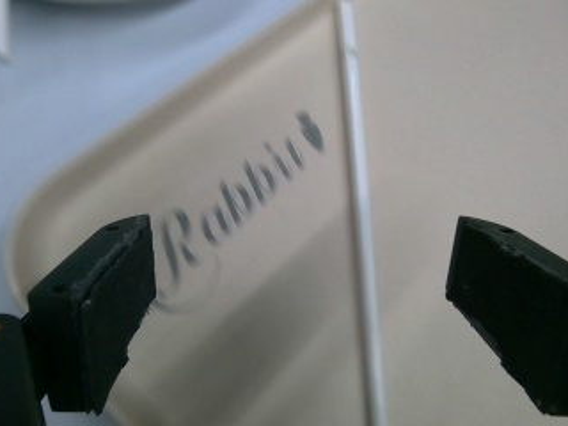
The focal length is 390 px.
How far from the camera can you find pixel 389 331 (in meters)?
0.151

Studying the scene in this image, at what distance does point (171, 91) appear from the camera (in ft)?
0.560

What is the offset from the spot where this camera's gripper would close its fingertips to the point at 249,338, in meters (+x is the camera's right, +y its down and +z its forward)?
(-0.018, 0.038, 0.027)

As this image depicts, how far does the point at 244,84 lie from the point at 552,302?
150mm

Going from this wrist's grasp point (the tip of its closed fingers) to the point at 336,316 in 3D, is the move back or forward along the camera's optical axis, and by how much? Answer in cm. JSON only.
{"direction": "forward", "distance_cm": 3.6}

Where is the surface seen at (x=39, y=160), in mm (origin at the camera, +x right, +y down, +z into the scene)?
(-99, -21, 152)

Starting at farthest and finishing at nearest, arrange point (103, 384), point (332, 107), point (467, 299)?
1. point (332, 107)
2. point (467, 299)
3. point (103, 384)

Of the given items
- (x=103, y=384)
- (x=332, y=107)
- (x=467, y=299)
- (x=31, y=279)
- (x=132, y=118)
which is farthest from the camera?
(x=332, y=107)

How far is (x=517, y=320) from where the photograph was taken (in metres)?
0.077

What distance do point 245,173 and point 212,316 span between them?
0.061 meters

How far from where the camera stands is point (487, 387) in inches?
5.89

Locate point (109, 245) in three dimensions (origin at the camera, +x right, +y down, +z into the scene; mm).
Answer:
(-36, 7, 77)

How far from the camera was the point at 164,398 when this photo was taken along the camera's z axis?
0.129m

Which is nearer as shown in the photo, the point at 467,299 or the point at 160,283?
the point at 467,299

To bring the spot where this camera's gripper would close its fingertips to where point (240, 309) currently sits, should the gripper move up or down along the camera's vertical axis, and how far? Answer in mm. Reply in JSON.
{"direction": "down", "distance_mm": 29}

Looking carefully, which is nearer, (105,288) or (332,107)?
(105,288)

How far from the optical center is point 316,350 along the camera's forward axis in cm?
14.4

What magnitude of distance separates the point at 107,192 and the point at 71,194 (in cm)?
1.3

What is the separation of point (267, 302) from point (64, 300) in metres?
0.093

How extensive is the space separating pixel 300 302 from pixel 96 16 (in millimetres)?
164

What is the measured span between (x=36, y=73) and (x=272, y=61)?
10.7 cm

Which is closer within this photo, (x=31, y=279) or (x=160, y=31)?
(x=31, y=279)

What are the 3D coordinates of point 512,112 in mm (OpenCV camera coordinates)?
(117, -52, 203)

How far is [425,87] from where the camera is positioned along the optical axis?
19.9 centimetres

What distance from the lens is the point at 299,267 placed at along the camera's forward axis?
154 millimetres

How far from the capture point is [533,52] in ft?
0.728

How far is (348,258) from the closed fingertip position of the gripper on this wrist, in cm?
5.1
